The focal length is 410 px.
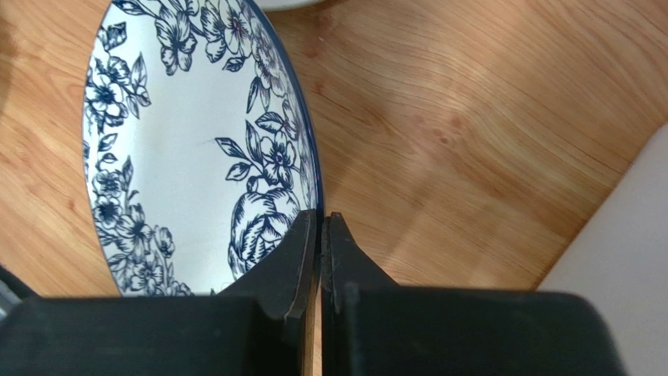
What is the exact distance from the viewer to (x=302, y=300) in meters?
0.077

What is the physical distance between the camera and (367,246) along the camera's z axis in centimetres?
24.8

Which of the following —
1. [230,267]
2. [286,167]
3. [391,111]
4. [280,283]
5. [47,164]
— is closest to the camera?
[280,283]

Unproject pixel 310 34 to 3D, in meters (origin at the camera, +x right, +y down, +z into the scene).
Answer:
(-0.013, -0.088, 0.233)

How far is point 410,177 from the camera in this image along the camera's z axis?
0.234 m

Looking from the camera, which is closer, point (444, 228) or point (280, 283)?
point (280, 283)

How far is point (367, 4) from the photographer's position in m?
0.222

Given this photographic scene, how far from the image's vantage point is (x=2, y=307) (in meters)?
0.335

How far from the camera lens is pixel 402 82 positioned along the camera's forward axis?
0.225 metres

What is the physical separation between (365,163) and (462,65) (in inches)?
2.90

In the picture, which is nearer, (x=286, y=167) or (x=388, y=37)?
(x=286, y=167)

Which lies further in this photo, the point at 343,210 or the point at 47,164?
the point at 47,164

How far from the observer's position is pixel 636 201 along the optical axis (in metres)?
0.208

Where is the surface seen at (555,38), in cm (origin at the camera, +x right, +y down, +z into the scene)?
(10.9, -7.4, 20.4)

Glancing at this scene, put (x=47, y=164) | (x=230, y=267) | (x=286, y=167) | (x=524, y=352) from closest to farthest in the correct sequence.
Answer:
(x=524, y=352)
(x=286, y=167)
(x=230, y=267)
(x=47, y=164)

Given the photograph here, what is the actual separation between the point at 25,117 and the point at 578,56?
1.185ft

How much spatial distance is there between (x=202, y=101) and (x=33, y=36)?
0.177m

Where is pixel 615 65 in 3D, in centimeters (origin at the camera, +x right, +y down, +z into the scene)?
(13.5, -5.9, 20.0)

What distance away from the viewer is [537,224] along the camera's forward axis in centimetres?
22.2

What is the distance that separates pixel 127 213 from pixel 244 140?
10.5 centimetres

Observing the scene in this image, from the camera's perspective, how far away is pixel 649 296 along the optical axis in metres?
0.215

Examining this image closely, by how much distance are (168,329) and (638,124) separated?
0.237 metres

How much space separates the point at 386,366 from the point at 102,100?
26.0cm
